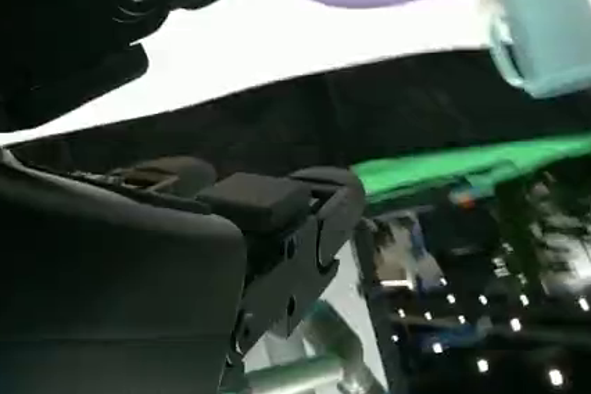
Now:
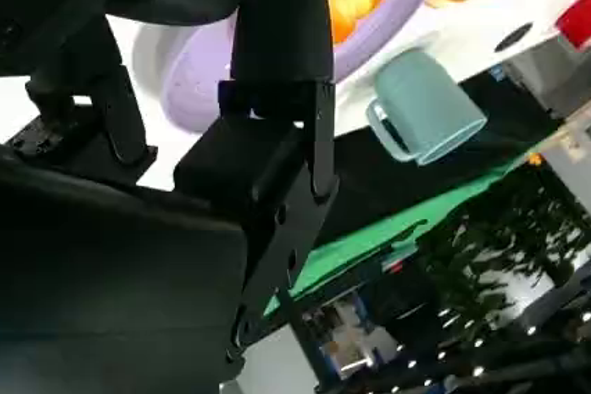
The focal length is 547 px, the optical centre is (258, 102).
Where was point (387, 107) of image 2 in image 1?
[513, 26]
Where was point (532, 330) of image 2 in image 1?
[585, 304]
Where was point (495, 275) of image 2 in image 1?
[562, 239]
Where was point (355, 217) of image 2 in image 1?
[440, 139]
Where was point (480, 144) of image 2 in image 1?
out of view
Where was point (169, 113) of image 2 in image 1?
out of view
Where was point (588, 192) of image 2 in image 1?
out of view
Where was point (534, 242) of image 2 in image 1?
out of view
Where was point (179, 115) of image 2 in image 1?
out of view
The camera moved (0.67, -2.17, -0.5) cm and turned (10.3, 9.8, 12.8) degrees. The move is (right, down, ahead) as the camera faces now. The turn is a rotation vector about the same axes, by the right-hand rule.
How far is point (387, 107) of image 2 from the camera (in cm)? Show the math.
In image 1: (513, 26)
Lens distortion: small
Without the rotation = (513, 26) rotated by (-10.3, -9.8, -12.8) degrees = (394, 85)
Shift in y = 85 - 107 = -22 px
Pixels from centre = 85 - 102 = -17 px
Depth = (focal length × move down - pixels from centre × move ahead) / shift = (547 × (-2.17) - (-17) × (-0.5)) / (-22) = (-1186.99 - 8.5) / (-22) = -1195.49 / (-22) = 54.3 cm
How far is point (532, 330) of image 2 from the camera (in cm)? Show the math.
In image 1: (585, 304)
Lens distortion: small
Without the rotation = (585, 304) rotated by (-10.3, -9.8, -12.8) degrees = (532, 331)
Shift in y = 331 - 330 = 1 px, too small to triangulate
Depth ≈ 443.8 cm
